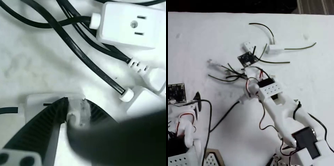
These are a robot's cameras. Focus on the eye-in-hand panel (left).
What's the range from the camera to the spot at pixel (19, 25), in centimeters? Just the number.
11.8
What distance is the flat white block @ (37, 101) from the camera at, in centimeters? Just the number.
13.0
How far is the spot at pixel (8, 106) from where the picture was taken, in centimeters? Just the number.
13.1
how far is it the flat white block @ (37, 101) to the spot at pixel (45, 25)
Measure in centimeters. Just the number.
5.9
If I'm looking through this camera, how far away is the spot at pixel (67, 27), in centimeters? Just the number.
11.9
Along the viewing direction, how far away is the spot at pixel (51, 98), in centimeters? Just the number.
13.0
